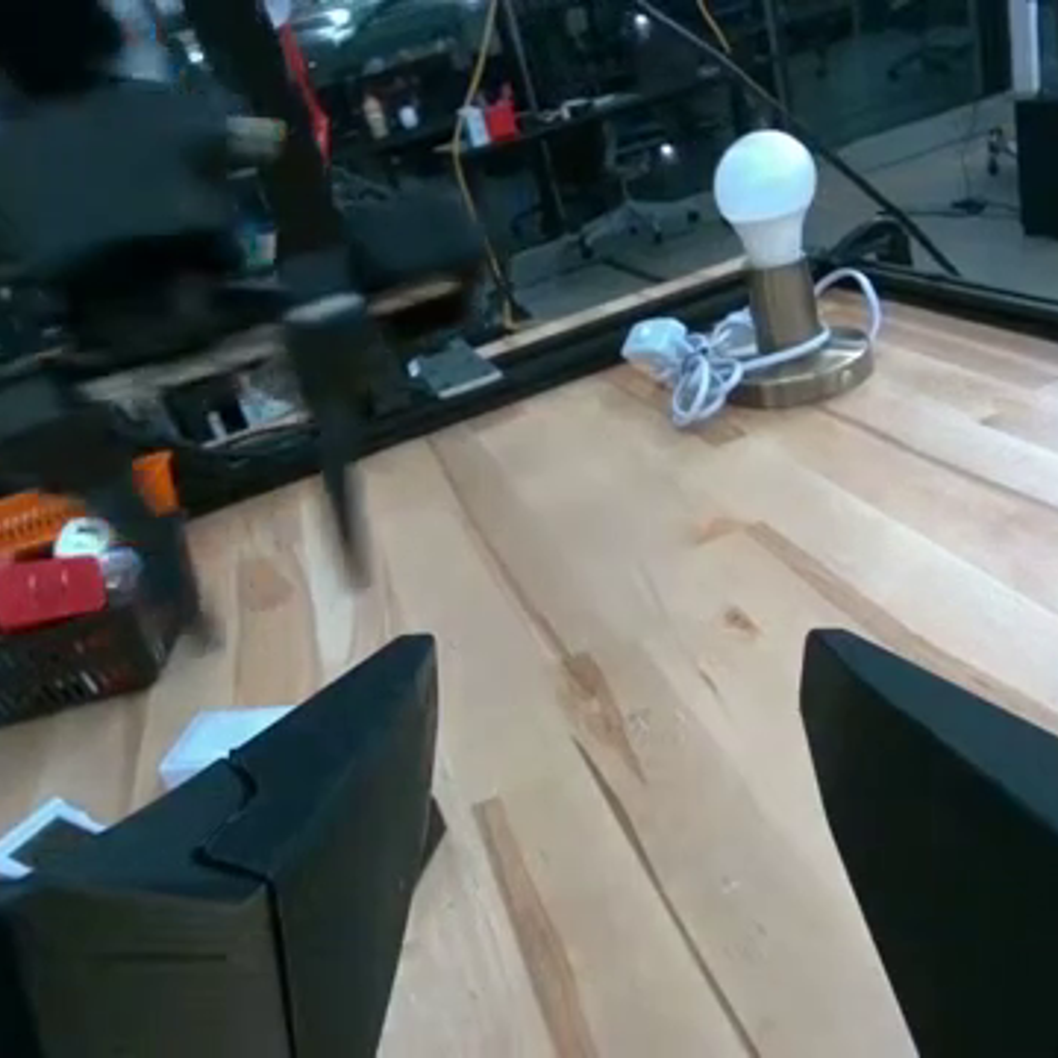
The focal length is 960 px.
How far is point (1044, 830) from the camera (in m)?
0.063
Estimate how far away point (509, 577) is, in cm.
48.2
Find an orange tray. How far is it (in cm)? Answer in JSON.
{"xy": [4, 527], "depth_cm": 62.5}
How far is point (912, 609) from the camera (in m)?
0.371
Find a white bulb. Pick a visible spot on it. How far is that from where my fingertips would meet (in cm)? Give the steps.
Where the fingertips would meet: pixel (643, 685), depth ≈ 10.9 cm
White bulb: pixel (768, 166), depth ≈ 57.5 cm
Forward = object depth - fingertip depth = 57.5 - 10.9 = 46.6 cm
Right of the fingertips ≈ 12.0 cm
Down from the fingertips ≈ -23.2 cm
Total distance = √(forward² + right² + down²) = √(46.6² + 12.0² + (-23.2)²) = 53.4 cm
